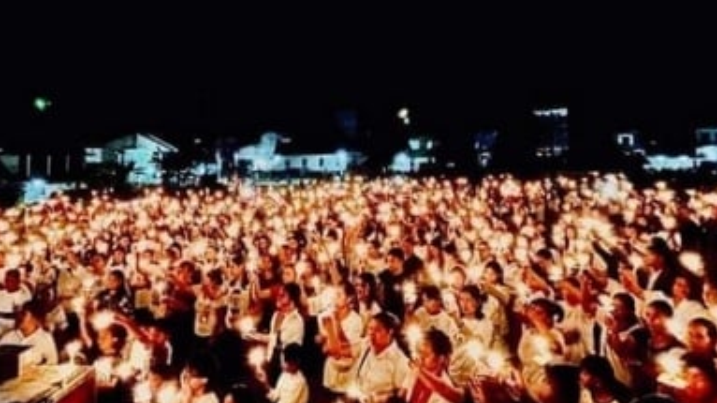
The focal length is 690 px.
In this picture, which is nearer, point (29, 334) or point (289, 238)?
point (29, 334)

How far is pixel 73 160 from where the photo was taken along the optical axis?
201ft

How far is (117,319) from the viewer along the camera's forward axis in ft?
24.9

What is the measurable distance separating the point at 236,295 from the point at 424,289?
9.87ft

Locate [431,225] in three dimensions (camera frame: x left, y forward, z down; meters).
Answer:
(-2.02, 19.36, 0.68)

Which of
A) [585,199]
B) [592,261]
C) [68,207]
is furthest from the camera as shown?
[585,199]

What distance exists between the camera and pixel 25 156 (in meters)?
58.6

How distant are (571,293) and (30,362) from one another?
577 cm

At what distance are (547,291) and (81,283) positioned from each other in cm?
735

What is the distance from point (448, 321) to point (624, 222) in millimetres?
12376

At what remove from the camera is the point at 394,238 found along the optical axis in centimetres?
1610

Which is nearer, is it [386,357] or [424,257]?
[386,357]

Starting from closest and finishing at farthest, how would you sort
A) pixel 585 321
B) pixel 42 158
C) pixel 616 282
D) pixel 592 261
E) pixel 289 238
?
pixel 585 321 → pixel 616 282 → pixel 592 261 → pixel 289 238 → pixel 42 158

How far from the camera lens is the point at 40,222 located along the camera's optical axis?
20.6 m

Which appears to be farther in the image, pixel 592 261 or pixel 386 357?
pixel 592 261

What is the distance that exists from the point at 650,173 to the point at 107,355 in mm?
45789

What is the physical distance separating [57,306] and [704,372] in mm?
8419

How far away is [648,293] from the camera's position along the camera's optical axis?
27.4 feet

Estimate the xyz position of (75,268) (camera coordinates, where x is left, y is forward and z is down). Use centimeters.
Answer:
(495, 1201, 118)

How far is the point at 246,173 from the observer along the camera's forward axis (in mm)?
69790

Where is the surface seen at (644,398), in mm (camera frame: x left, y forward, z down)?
(-1342, 3265, 923)

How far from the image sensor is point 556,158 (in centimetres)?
6763

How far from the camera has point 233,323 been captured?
9556 mm
